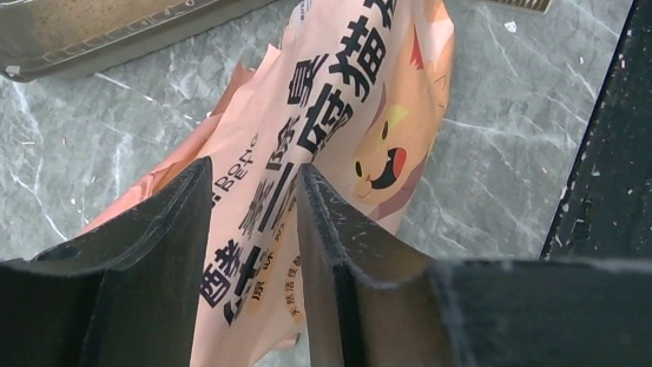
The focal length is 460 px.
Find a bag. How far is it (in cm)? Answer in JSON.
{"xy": [349, 99], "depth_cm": 17.5}
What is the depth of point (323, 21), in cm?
18.8
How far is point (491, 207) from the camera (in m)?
0.317
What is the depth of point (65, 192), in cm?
36.9
